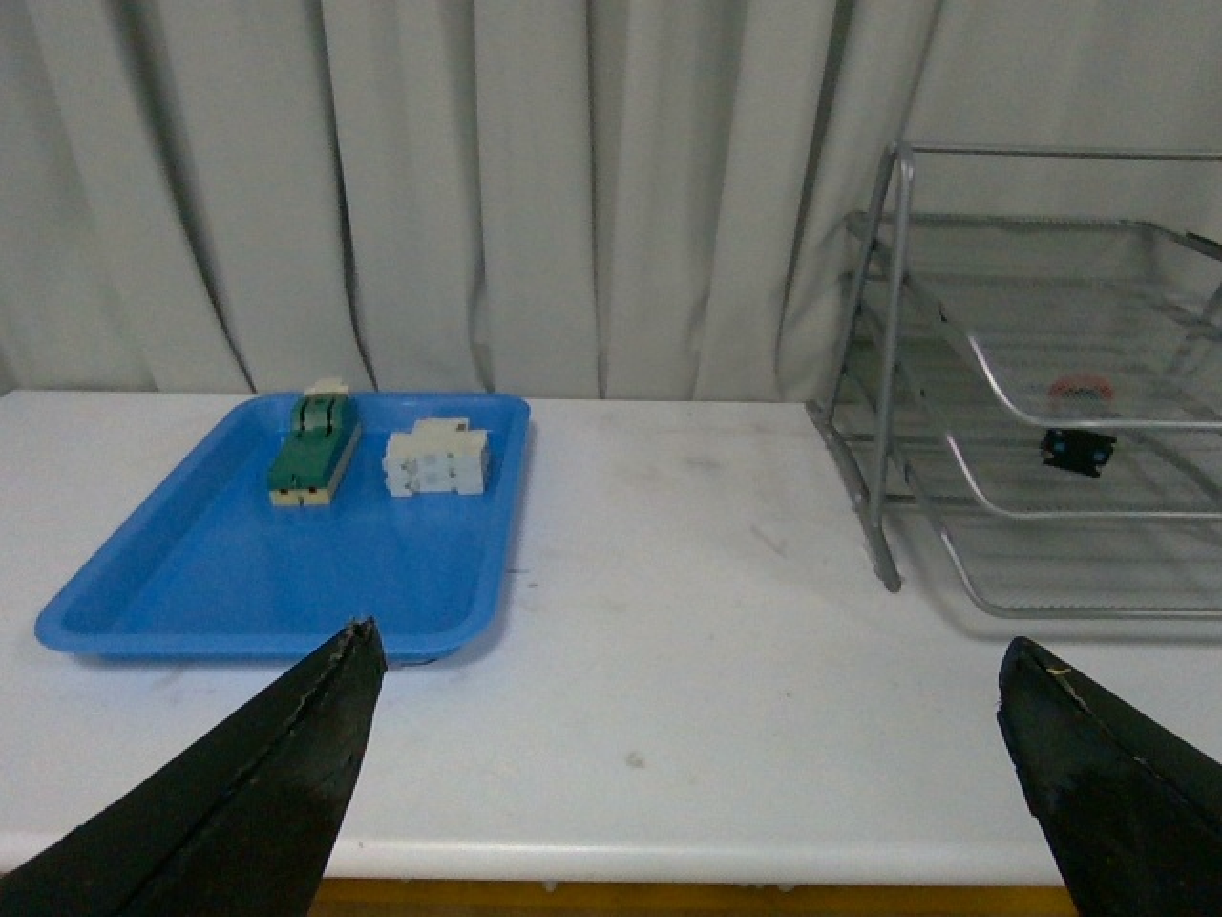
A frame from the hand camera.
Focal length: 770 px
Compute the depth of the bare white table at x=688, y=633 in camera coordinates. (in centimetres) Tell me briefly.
48.0 cm from the camera.
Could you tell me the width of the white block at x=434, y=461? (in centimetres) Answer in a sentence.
It measures about 7.9 cm.
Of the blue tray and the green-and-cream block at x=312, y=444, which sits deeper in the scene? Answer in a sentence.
The green-and-cream block is more distant.
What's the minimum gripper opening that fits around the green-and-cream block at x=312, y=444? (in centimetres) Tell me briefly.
5.5 cm wide.
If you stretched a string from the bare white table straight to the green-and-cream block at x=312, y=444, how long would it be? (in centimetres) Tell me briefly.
approx 34.5 cm
